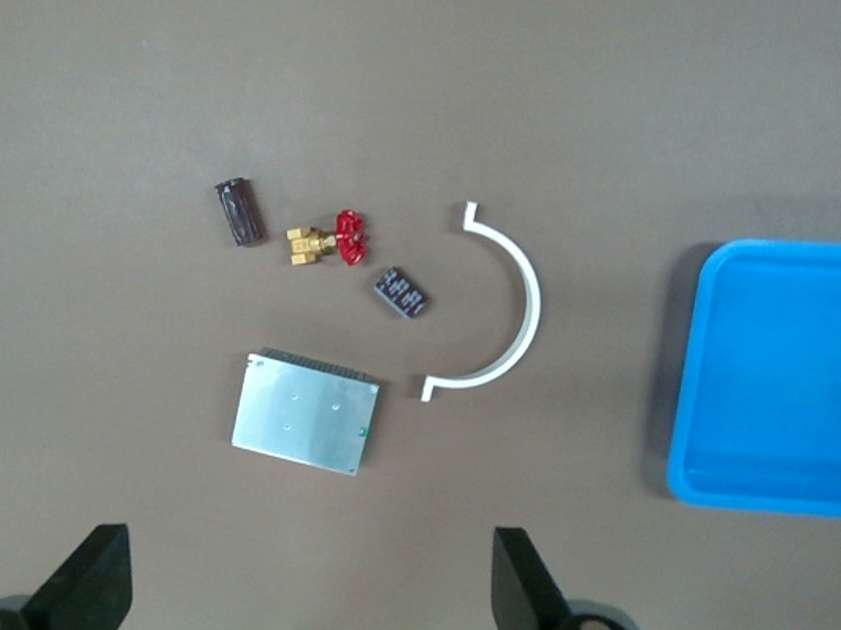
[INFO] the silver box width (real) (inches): 5
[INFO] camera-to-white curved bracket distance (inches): 23
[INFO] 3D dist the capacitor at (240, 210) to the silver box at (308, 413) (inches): 8
